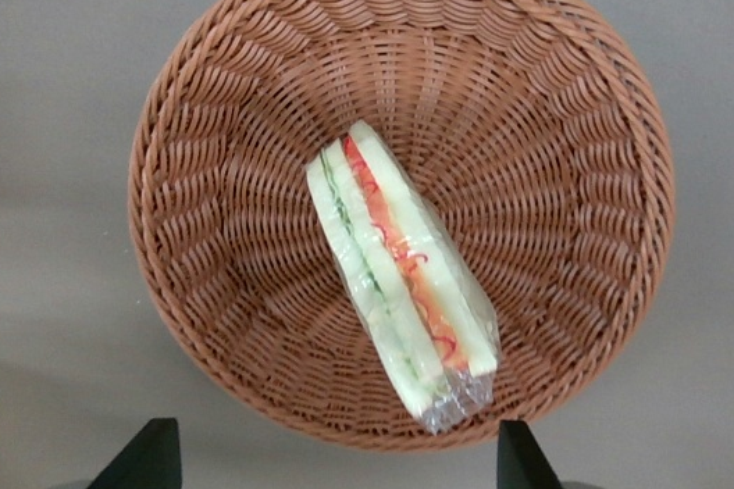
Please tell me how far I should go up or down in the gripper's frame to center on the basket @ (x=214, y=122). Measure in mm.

The up/down move of the end effector in its own frame that lines it up with the basket @ (x=214, y=122) is 102 mm up.

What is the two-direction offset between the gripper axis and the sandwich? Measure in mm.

Shift it 21 mm to the right and 24 mm up.

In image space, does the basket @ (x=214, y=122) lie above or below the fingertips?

In the shot, the basket @ (x=214, y=122) is above the fingertips.

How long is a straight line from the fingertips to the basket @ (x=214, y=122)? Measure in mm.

Distance is 203 mm.

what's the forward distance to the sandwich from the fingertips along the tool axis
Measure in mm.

Still 99 mm.

